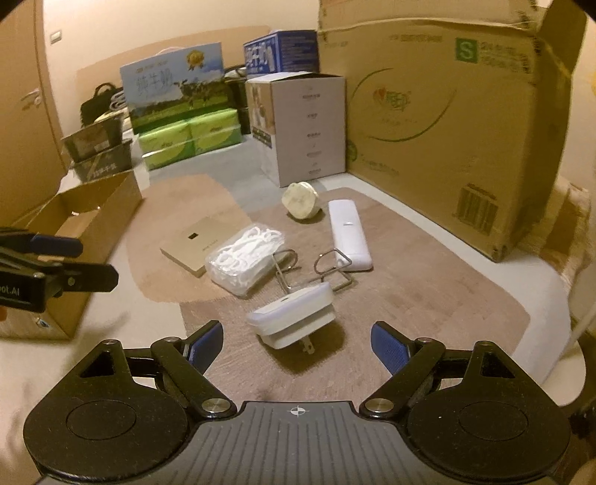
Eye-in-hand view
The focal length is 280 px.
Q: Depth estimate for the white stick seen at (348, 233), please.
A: 31.9 centimeters, roughly.
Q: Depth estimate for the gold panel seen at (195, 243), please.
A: 34.0 centimeters, roughly.
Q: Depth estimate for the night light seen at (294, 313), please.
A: 19.3 centimeters, roughly.
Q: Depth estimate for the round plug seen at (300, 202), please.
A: 36.7 centimeters, roughly.
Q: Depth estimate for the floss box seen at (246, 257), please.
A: 28.2 centimeters, roughly.
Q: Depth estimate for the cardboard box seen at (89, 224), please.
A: 30.0 centimeters, roughly.
